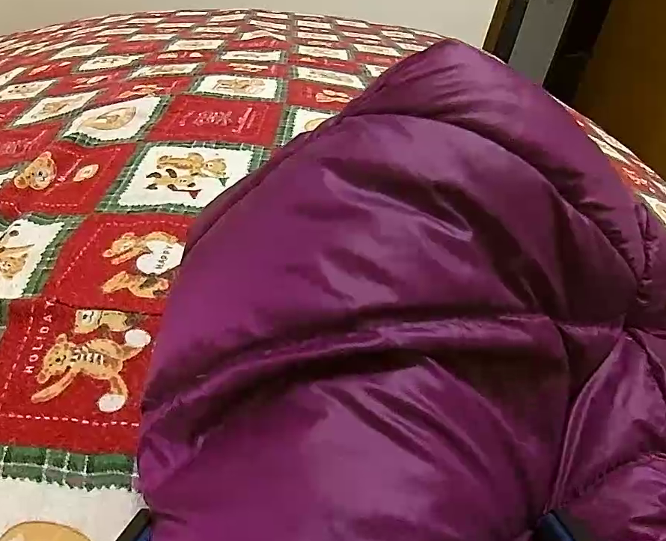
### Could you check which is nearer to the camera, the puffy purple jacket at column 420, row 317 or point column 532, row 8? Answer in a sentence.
Measured from the camera, the closer of the puffy purple jacket at column 420, row 317 and point column 532, row 8 is the puffy purple jacket at column 420, row 317.

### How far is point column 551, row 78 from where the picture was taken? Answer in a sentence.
Looking through the camera, point column 551, row 78 is about 367.6 cm away.

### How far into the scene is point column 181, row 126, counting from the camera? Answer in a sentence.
Point column 181, row 126 sits 35.4 cm from the camera.

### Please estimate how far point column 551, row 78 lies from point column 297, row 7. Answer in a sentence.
The estimated distance from point column 297, row 7 to point column 551, row 78 is 281.6 cm.

